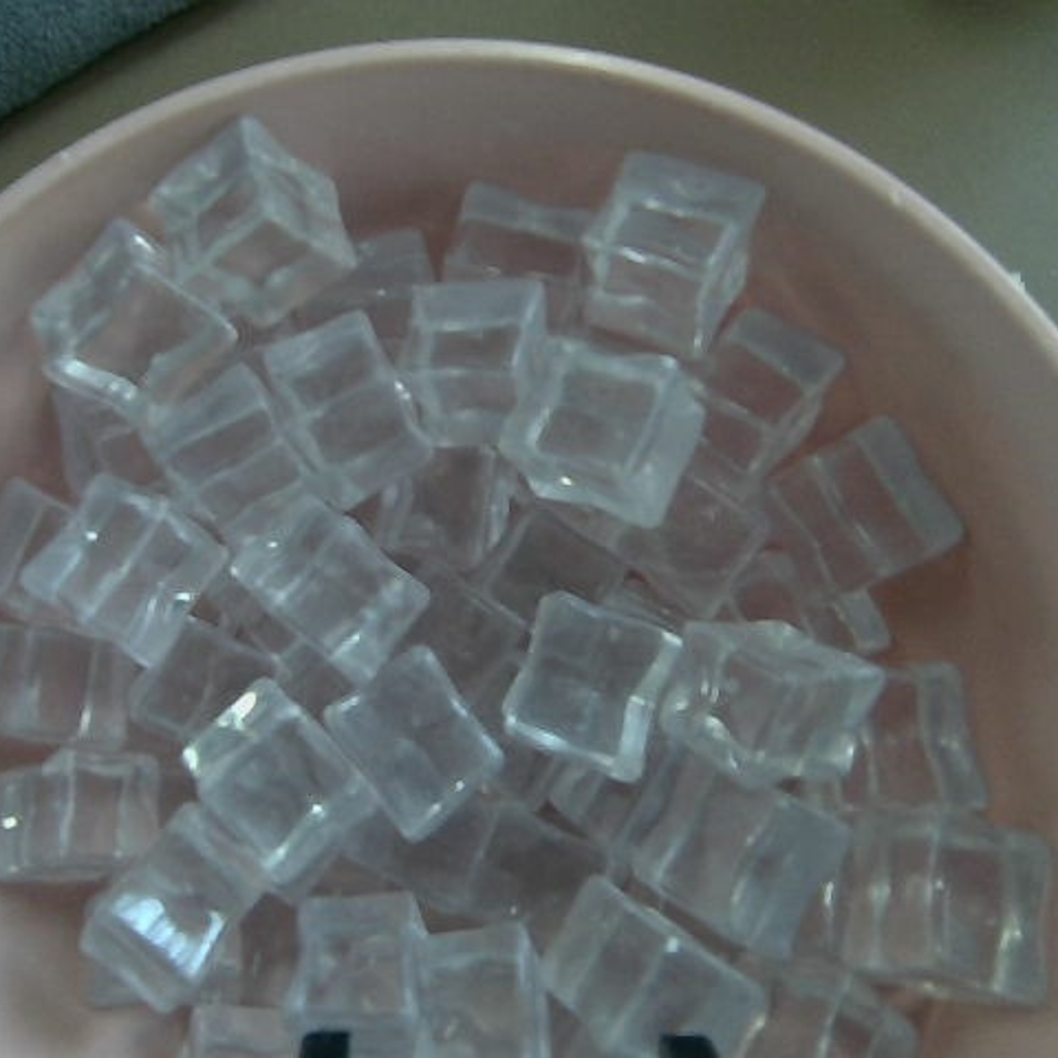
will need to grip the ice near (x=252, y=221), how wide is it
Give it in cm.
Answer: 2.9 cm
